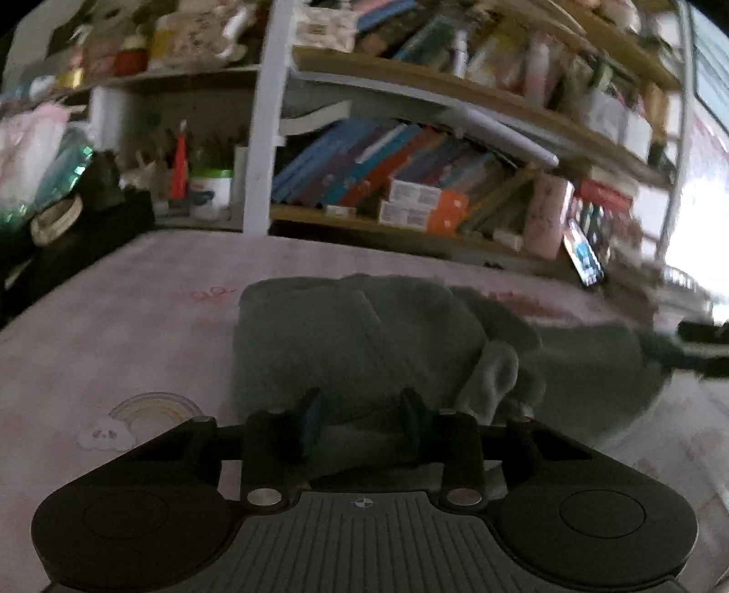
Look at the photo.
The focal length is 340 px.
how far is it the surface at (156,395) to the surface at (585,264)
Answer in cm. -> About 75.4 cm, straight-line.
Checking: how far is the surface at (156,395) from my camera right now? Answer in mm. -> 184 mm, roughly.
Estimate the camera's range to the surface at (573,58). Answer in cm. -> Approximately 47.5 cm.
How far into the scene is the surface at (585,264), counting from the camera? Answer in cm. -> Roughly 61.1 cm from the viewpoint.
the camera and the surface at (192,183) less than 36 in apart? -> yes
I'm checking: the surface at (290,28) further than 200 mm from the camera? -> yes
